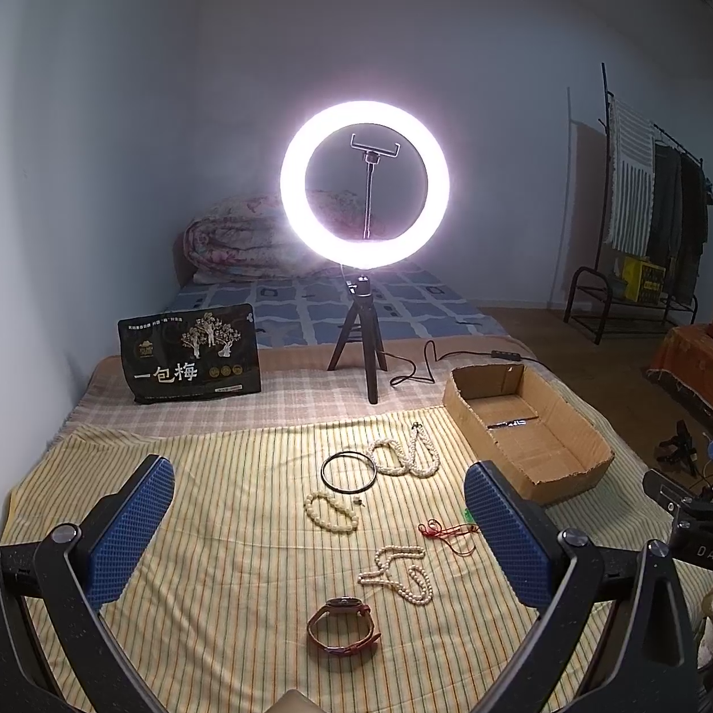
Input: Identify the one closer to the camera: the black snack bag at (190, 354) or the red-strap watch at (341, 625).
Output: The red-strap watch.
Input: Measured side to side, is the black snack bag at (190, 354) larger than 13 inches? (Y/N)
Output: N.
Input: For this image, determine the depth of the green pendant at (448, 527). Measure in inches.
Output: ~13.6 inches.
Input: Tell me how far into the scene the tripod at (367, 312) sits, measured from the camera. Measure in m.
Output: ~0.565 meters.
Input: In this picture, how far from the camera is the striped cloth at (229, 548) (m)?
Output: ~0.328 meters.
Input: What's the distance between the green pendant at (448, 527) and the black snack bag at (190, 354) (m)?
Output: ~0.460 meters.
